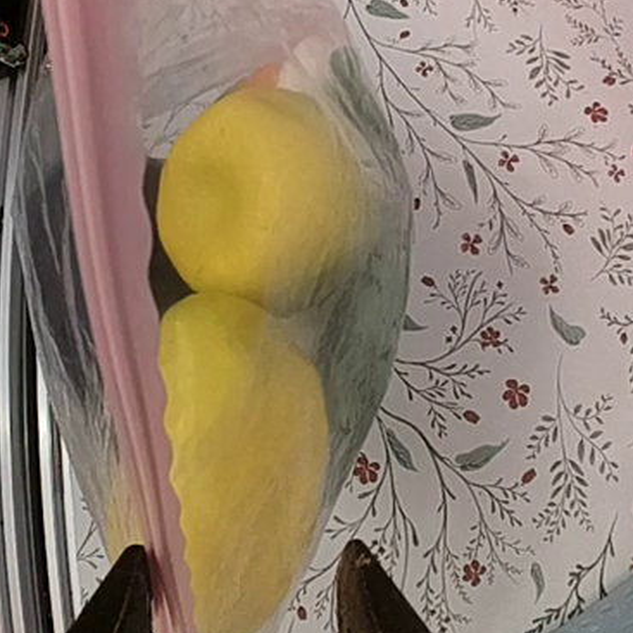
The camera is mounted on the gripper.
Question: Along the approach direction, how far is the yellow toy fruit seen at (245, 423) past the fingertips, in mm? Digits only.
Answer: 49

